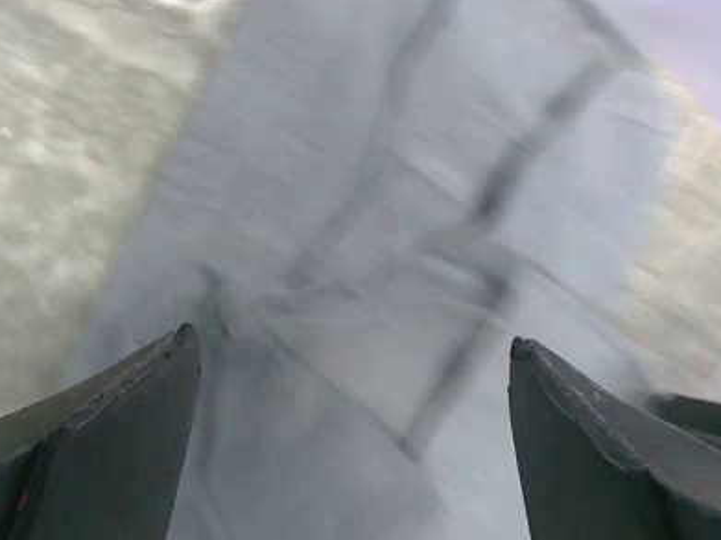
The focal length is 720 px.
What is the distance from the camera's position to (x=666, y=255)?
46.2 centimetres

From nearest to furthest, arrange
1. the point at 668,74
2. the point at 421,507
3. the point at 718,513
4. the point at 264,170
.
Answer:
the point at 718,513 < the point at 264,170 < the point at 421,507 < the point at 668,74

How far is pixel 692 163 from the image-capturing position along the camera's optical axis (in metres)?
0.472

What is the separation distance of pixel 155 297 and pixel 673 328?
342mm

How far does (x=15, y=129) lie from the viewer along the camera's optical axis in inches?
10.37

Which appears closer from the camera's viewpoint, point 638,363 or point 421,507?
point 421,507

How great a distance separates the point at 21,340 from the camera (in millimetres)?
268

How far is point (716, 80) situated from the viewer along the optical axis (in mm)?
444

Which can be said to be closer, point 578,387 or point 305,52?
point 578,387

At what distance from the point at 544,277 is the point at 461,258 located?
6.2 cm

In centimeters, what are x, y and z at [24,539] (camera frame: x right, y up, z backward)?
(-3.7, -3.0, -8.1)

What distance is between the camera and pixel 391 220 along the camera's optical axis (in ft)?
1.133

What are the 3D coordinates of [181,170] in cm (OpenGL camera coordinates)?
(-7.2, 4.0, -29.5)

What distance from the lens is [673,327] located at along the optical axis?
1.546 feet

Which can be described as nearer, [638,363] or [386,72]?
[386,72]

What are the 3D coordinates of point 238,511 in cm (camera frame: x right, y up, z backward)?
(-5.3, -10.6, -31.7)

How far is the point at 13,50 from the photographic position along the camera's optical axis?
10.28 inches

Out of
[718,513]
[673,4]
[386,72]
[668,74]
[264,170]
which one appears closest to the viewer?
[718,513]

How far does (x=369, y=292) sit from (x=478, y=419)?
9.9 cm

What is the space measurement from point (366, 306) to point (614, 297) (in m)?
0.179

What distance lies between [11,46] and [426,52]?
18.1 centimetres

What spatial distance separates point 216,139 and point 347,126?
6.2 centimetres

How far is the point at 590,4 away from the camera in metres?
0.409
